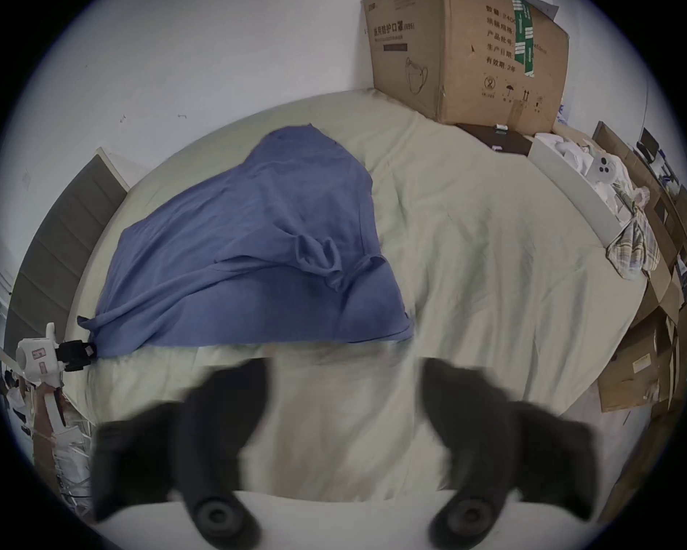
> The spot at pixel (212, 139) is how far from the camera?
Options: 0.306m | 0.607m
0.607m
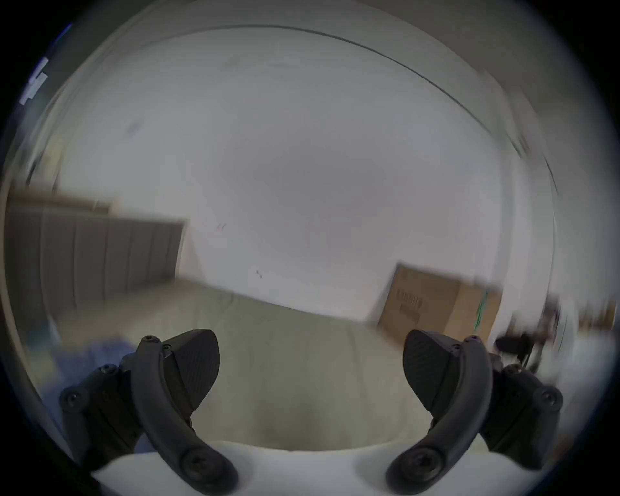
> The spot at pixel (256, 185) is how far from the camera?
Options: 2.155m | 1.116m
1.116m
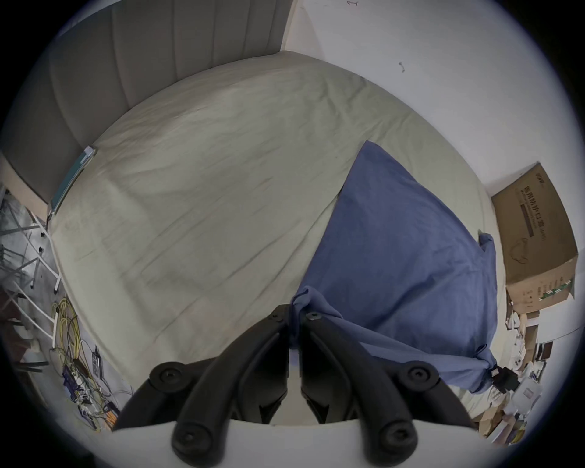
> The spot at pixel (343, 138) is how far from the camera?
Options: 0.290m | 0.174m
0.290m
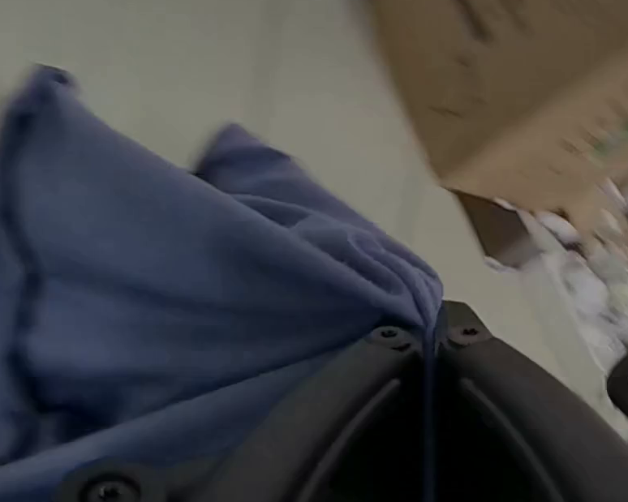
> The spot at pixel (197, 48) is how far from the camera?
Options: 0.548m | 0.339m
0.548m
